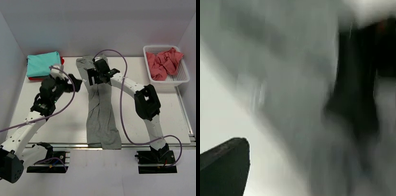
Operator: the grey shirt near (258, 35) further from lens than the point at (299, 149)
Answer yes or no.
Robot: yes
Operator: Which is nearer in depth, the point at (299, 42) or the point at (221, 160)?
Robot: Of the point at (299, 42) and the point at (221, 160), the lower depth value goes to the point at (221, 160).
Operator: Which one is less deep in the scene, the point at (360, 165) or the point at (345, 48)?
Robot: When the point at (360, 165) and the point at (345, 48) are compared by distance to the camera, the closer is the point at (345, 48).
Operator: distance from camera to the point at (337, 182)?
Robot: The z-distance from the camera to the point at (337, 182) is 424mm.
